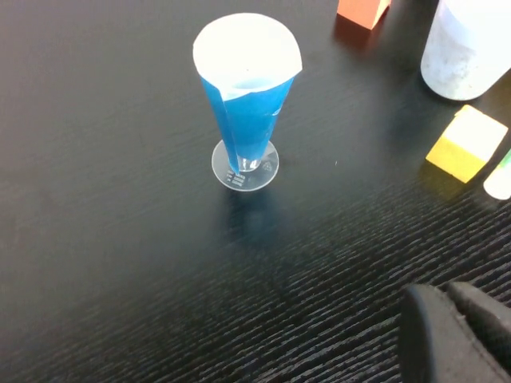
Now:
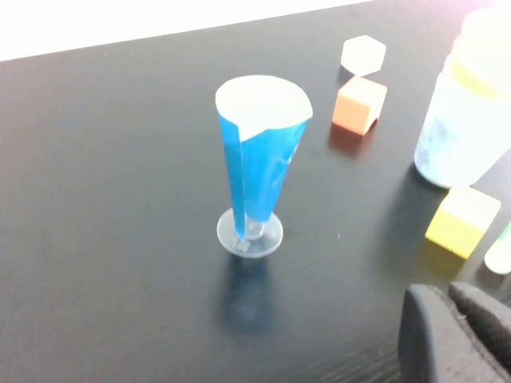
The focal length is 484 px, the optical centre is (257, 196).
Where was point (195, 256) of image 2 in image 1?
[191, 192]
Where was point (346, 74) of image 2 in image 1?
out of view
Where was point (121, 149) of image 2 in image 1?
[106, 66]
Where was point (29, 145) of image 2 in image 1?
[9, 66]
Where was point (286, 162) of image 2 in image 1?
[274, 114]
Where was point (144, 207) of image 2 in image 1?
[137, 138]
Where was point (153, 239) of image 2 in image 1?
[148, 175]
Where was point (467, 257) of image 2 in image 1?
[466, 182]
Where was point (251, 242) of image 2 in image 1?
[246, 175]
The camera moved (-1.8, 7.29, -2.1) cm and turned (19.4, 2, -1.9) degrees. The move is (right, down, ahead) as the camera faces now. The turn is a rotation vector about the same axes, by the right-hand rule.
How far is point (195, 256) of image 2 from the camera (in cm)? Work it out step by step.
In image 1: (191, 192)
Lens distortion: small
Corrected for the turn = (191, 192) rotated by (-19.4, -2, 1.9) degrees = (167, 360)
Parallax in y = 360 - 256 = 104 px
Pixels from centre = 360 - 196 = 164 px
Depth = (focal length * move down - pixels from centre * move ahead) / parallax = (484 * 7.29 - 164 * (-2.1)) / 104 = (3528.36 - (-344.4)) / 104 = 3872.76 / 104 = 37.2 cm
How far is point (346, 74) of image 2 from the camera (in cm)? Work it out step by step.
In image 1: out of view, so can't triangulate
Depth by eye ≈ 58.2 cm
